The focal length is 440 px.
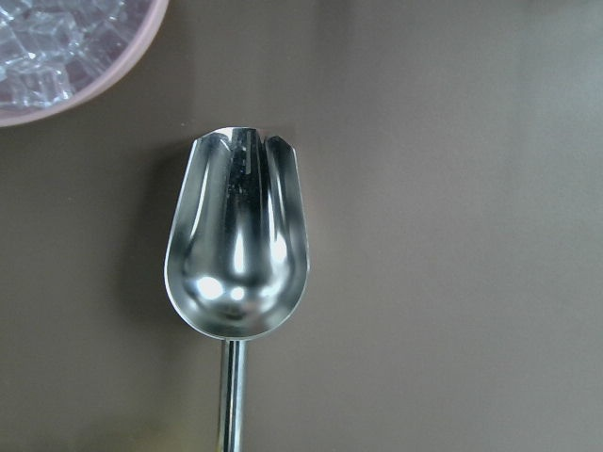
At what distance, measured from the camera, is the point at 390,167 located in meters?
0.329

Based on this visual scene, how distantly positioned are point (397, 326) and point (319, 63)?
0.212 meters

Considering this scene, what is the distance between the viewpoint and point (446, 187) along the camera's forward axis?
0.334 meters

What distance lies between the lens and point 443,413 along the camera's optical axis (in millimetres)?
369

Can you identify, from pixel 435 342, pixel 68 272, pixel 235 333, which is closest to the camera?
pixel 235 333

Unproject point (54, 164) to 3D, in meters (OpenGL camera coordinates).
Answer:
(-0.180, 0.044, -0.316)

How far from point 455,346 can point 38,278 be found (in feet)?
1.093

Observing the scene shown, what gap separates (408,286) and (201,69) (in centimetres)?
22.7

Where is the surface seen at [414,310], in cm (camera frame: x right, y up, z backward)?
(9.0, -6.9, -35.1)

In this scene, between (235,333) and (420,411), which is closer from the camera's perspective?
(235,333)

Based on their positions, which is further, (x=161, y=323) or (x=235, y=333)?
(x=161, y=323)

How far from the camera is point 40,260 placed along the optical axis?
328mm

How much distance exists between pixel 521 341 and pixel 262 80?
0.966 ft

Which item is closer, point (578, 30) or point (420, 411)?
point (578, 30)

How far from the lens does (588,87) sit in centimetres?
32.5

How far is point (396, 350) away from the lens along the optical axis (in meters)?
0.356

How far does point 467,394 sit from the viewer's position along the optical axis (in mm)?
367

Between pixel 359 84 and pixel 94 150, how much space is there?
0.198m

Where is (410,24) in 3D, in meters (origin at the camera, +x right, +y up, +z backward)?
(0.077, 0.143, -0.311)

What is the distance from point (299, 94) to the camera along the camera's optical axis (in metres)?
0.316

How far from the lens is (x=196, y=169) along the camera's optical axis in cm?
30.1

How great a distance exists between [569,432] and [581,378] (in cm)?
5.2

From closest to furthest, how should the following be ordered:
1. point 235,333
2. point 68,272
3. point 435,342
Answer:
point 235,333 → point 68,272 → point 435,342
